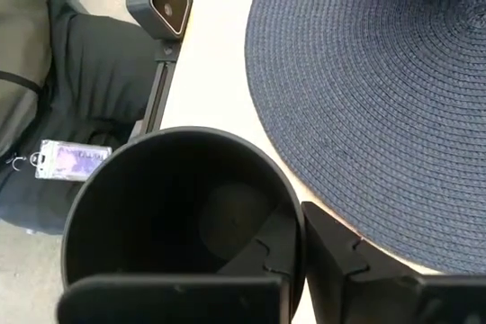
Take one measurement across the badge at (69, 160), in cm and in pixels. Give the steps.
True size ≈ 7.2 cm
Endpoints: (67, 180), (72, 142)
Apparent size = √((72 − 67)² + (180 − 142)²) = 38 px
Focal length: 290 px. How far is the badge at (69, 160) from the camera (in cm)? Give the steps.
Distance = focal length × true size / apparent size = 290 × 7.2 / 38 = 54.9 cm
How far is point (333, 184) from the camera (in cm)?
21.7
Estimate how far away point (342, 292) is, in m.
0.060
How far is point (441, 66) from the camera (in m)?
0.222
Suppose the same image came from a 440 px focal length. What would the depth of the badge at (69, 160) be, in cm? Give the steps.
Distance = focal length × true size / apparent size = 440 × 7.2 / 38 = 83.4 cm
